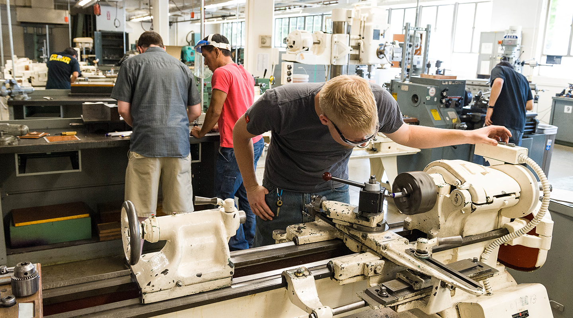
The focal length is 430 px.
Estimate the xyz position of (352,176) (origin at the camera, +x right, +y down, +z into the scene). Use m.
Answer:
(0.70, 0.19, 4.53)

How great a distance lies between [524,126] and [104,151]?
3293mm

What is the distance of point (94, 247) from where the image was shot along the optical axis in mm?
2455

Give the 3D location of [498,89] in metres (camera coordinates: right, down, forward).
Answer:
(1.75, -0.57, 3.53)

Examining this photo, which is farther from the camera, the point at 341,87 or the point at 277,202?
the point at 277,202

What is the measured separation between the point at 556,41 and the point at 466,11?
5.75ft

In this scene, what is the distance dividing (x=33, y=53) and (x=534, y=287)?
10.7 m

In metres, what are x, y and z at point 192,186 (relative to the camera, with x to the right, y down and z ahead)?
(-0.62, 0.18, 2.84)

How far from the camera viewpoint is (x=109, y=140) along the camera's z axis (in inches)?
90.7

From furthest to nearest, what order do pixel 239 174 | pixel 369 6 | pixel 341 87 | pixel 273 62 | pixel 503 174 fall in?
pixel 273 62
pixel 369 6
pixel 239 174
pixel 503 174
pixel 341 87

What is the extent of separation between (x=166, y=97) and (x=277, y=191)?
3.30 ft

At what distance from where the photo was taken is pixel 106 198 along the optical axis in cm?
268

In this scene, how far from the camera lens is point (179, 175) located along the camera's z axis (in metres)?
2.28

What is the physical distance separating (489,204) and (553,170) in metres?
4.55

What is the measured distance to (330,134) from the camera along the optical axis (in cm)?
130

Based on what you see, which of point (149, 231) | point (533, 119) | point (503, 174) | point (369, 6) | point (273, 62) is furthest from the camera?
point (273, 62)

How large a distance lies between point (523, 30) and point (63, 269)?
712 centimetres

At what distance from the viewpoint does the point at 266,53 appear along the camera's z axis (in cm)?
484

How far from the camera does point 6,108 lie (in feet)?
12.4

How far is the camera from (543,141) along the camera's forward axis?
3889 millimetres

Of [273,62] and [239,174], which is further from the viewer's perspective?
[273,62]

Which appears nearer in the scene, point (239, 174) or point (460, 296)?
point (460, 296)

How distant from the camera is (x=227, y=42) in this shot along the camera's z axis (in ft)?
7.81
